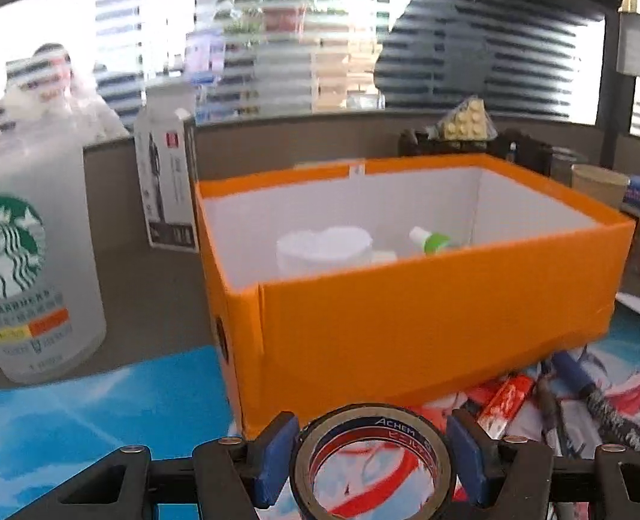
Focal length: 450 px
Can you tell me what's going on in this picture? A gripper is at a roll of tape in front of an open box on a cluttered table, with a Starbucks cup to the left and window blinds behind.
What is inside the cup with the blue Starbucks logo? The Starbucks logo is green, not blue.
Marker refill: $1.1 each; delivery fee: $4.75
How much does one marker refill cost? One marker refill costs $1.1.
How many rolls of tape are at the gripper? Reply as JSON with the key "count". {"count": 1}
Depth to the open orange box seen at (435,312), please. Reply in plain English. About 9.0 inches.
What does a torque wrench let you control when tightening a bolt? The amount of torque applied
